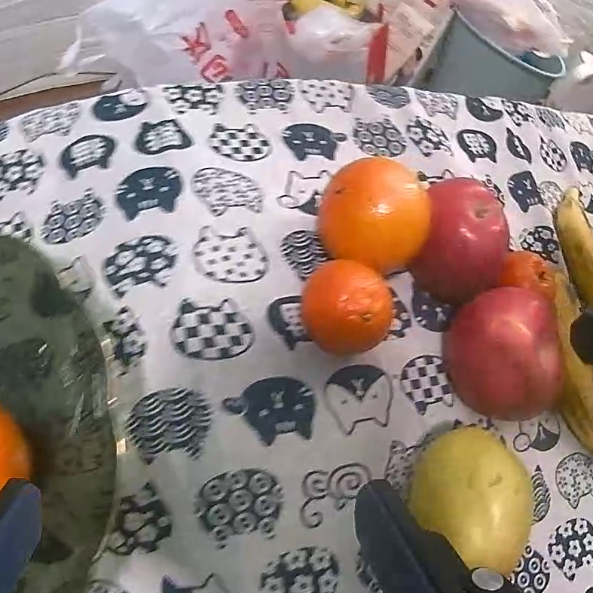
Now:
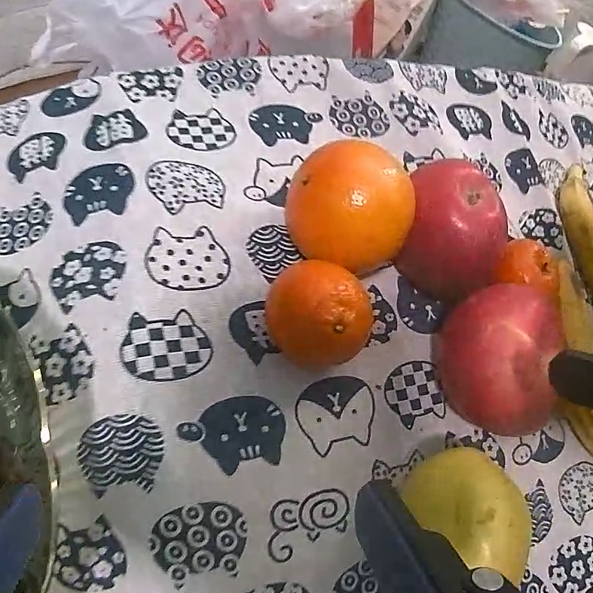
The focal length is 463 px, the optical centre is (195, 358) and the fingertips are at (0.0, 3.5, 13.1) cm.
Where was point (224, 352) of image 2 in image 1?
[263, 338]
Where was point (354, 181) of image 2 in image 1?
[380, 194]
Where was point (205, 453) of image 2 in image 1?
[246, 426]
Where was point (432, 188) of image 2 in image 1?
[443, 204]
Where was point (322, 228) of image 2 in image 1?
[350, 234]
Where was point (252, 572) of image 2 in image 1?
[287, 535]
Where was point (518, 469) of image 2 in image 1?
[518, 455]
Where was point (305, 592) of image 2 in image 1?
[333, 556]
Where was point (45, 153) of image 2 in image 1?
[96, 153]
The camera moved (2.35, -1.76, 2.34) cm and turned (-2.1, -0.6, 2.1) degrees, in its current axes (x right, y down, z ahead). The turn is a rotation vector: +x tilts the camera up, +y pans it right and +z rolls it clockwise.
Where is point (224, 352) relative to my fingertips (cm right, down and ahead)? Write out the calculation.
In image 1: (263, 338)
Lens distortion: small
Without the rotation = (263, 338) rotated by (2.1, 0.6, -2.1) degrees = (267, 318)
Shift in x = 267 - 224 = 43 px
Pixels from centre = 267 - 195 = 72 px
Depth = (focal length * move right - pixels from centre * move ahead) / shift = (463 * 2.35 - 72 * 2.34) / 43 = (1088.05 - 168.48) / 43 = 919.57 / 43 = 21.4 cm
Right of the camera = (x - centre x) * depth / focal length = (224 - 195) * 21.4 / 463 = 1.3 cm
Down from the camera = (y - centre y) * depth / focal length = (352 - 358) * 21.4 / 463 = -0.3 cm
Offset = (right, down, depth) - fingertips = (1.3, -0.3, 21.4) - (0.0, 3.5, 13.1) = (1.3, -3.8, 8.3) cm
Between the fingers? no
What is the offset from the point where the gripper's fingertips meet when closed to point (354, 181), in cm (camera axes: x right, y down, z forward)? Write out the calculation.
In image 1: (380, 194)
Lens distortion: too large to triangulate
Depth ~ 18.6 cm
Right of the camera ~ 7.0 cm
Down from the camera ~ -7.8 cm
Offset = (right, down, depth) - fingertips = (7.0, -7.8, 18.6) - (0.0, 3.5, 13.1) = (7.0, -11.3, 5.5) cm
Between the fingers? no
